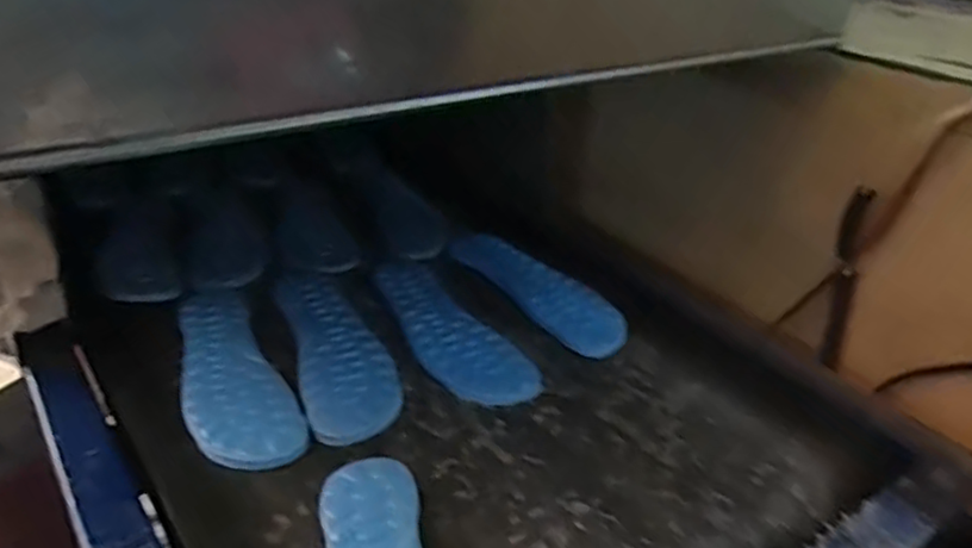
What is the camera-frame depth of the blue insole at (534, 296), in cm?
82.6
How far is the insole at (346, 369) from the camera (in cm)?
71.3
